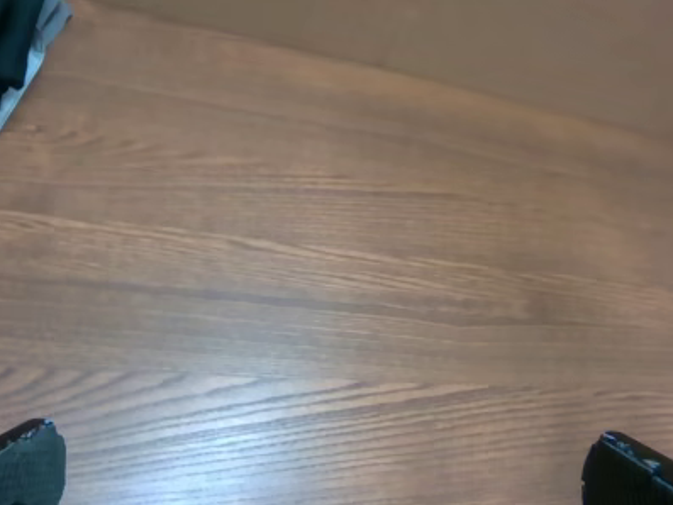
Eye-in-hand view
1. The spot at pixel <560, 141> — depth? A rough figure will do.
About 96 cm.
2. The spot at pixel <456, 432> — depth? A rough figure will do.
About 56 cm.
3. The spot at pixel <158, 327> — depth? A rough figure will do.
About 52 cm.
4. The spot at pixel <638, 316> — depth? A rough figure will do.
About 77 cm.
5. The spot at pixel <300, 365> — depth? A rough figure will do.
About 55 cm.
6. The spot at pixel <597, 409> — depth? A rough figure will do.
About 65 cm.
